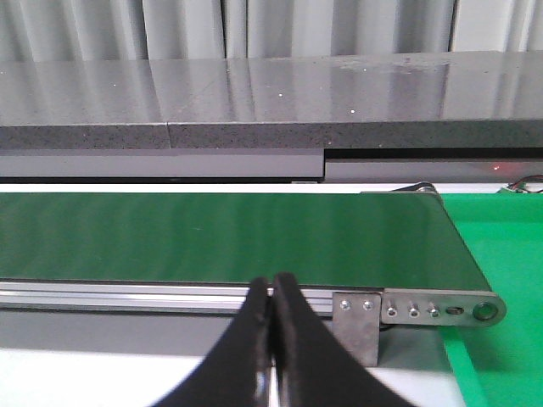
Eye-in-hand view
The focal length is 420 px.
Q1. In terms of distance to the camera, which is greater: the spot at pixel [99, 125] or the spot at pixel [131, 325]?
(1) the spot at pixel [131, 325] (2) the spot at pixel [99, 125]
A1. 2

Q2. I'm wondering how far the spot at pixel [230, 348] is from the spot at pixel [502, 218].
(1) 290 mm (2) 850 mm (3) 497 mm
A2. 3

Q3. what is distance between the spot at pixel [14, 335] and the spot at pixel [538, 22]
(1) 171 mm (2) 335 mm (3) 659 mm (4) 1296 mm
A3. 4

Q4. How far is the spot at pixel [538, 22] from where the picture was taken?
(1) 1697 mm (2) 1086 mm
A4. 2

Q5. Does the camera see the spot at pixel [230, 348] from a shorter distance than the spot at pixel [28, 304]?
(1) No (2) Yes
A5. 2

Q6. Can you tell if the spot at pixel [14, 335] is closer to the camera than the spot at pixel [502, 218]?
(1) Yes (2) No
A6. 1

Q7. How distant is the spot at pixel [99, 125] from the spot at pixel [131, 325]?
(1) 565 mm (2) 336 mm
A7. 2

